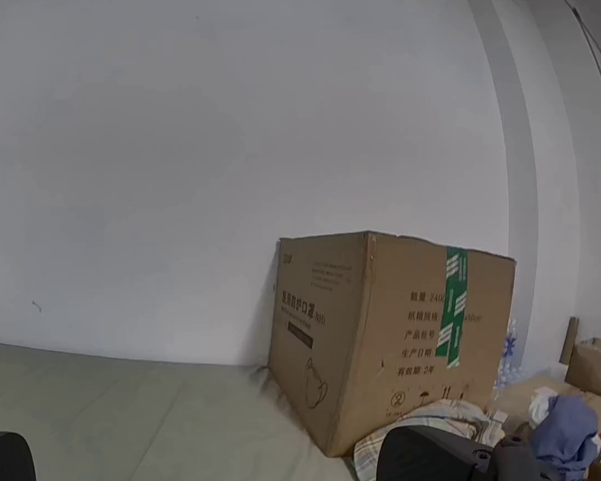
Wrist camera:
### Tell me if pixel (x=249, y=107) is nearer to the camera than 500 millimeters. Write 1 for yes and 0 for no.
0

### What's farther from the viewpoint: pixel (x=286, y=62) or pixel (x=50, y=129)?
Pixel (x=286, y=62)

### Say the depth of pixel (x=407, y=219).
1406 millimeters

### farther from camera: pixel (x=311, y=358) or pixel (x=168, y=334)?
Pixel (x=168, y=334)

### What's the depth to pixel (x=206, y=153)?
1110 millimeters

